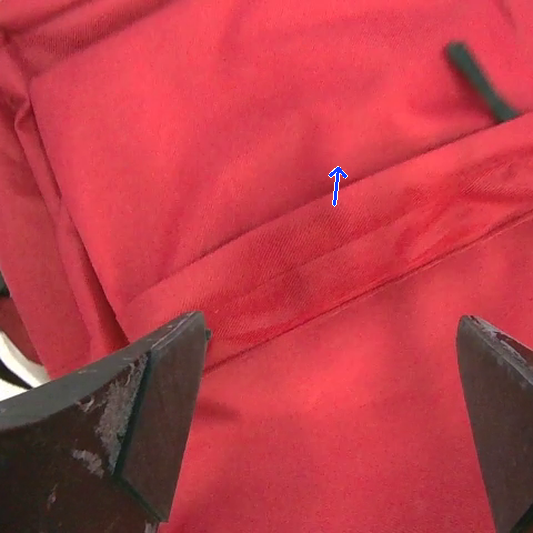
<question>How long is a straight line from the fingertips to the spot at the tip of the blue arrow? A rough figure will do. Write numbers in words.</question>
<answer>Nine centimetres</answer>
